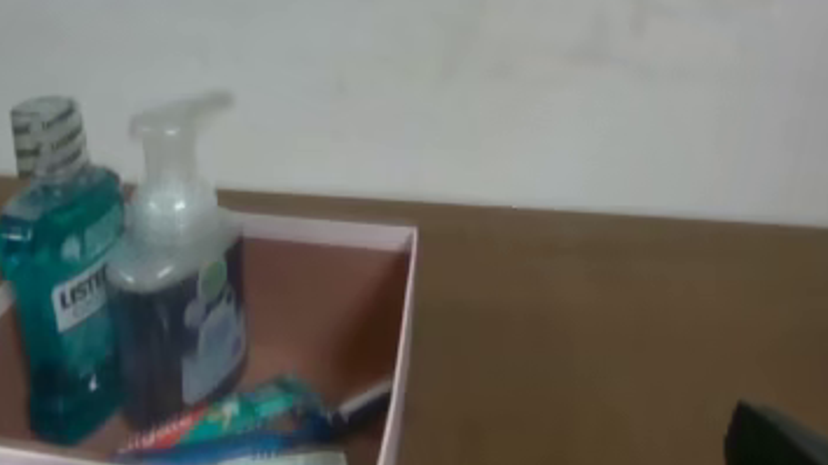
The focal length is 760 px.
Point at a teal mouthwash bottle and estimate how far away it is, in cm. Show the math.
Location: (57, 232)
Endpoints: (0, 269), (103, 270)
Span in the image = √((103 - 0)² + (270 - 269)²) = 103 px
Real span ≈ 4.6 cm
Depth = focal length × real span / span in the image = 760 × 4.6 / 103 = 33.9 cm
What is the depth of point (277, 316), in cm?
45.6
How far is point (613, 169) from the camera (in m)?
0.625
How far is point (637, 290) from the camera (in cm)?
52.8
